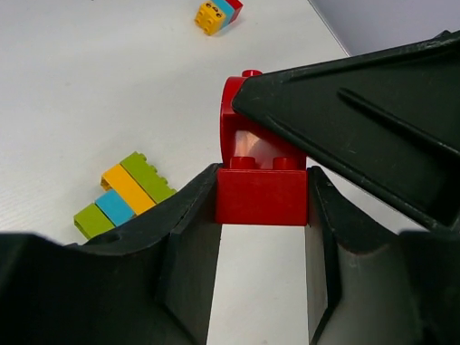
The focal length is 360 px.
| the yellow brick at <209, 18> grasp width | 1.4in |
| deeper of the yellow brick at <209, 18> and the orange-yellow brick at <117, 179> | the yellow brick |
